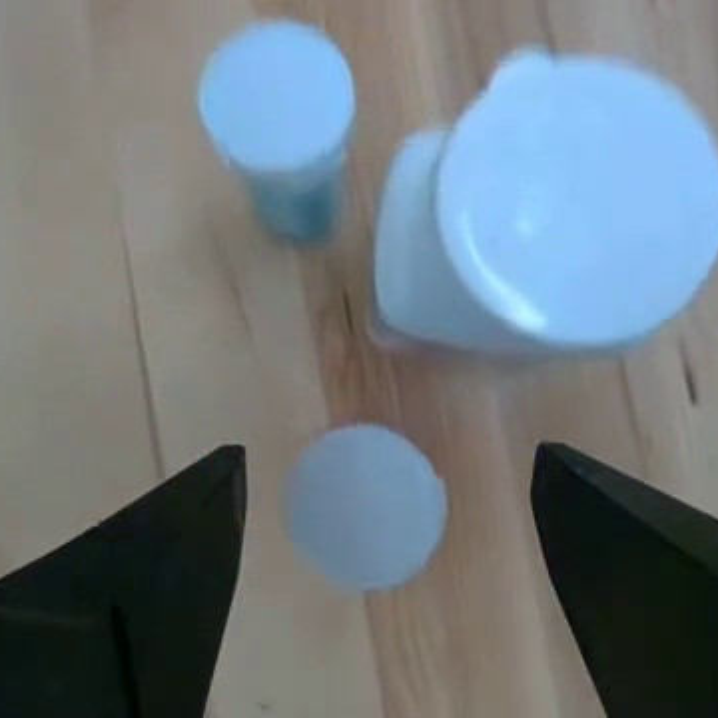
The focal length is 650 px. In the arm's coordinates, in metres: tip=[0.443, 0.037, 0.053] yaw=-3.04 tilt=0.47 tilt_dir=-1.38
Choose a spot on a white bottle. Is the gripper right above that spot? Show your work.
White bottle: pixel (553, 218)
Going straight down, the gripper lands at: (399, 472)
Error right in the image ≈ 0.019 m
Error up in the image ≈ 0.035 m
Image right, in the arm's axes = (cos(yaw), sin(yaw)) = (cos(-3.04), sin(-3.04)) = (-0.995, -0.101)
Image up, in the arm's axes = (-sin(yaw), cos(yaw)) = (0.101, -0.995)
Move = error right × image right + error up × image up = 0.019 × (-0.995, -0.101) + 0.035 × (0.101, -0.995) = (-0.015, -0.037) m
Goal = tip + move = (0.443, 0.037) + (-0.015, -0.037) = (0.428, 0.000) m
Distance to move = √((-0.015)² + (-0.037)²) = 0.040 m
Lined up (within 0.02 m)? 0.040 ≥ 0.02, so no
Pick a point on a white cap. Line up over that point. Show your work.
White cap: pixel (367, 507)
Going straight down, the gripper lands at: (399, 472)
Error right in the image ≈ -0.006 m
Error up in the image ≈ -0.005 m
Image right, in the arm's axes = (cos(yaw), sin(yaw)) = (cos(-3.04), sin(-3.04)) = (-0.995, -0.101)
Image up, in the arm's axes = (-sin(yaw), cos(yaw)) = (0.101, -0.995)
Move = error right × image right + error up × image up = -0.006 × (-0.995, -0.101) + (-0.005) × (0.101, -0.995) = (0.005, 0.006) m
Goal = tip + move = (0.443, 0.037) + (0.005, 0.006) = (0.448, 0.043) m
Distance to move = √(0.005² + 0.006²) = 0.008 m
Lined up before moving (within 0.02 m)? 0.008 < 0.02, so yes
